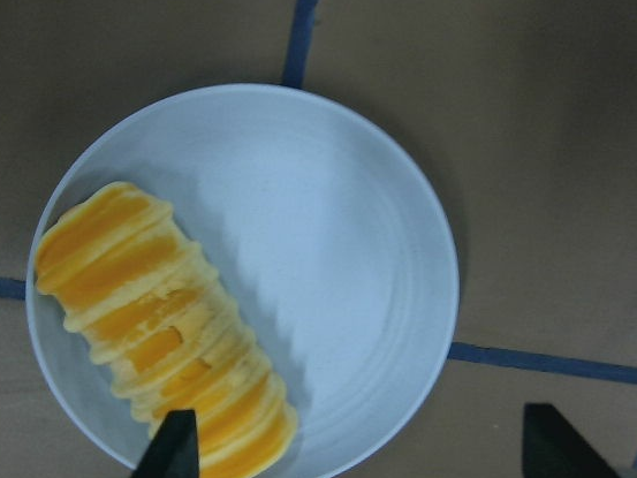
distance from camera to the surface at column 312, row 143 = 0.278 m
the surface at column 110, row 202 camera range = 0.256 m
the surface at column 327, row 447 observed depth = 0.304 m
proximity winner the surface at column 91, row 380 vs the surface at column 521, row 417 = the surface at column 91, row 380
depth at the surface at column 498, row 229 = 0.313 m
camera-to-surface at column 492, row 103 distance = 0.299 m
Euclidean the surface at column 492, row 103–the surface at column 521, row 417 = 0.196 m
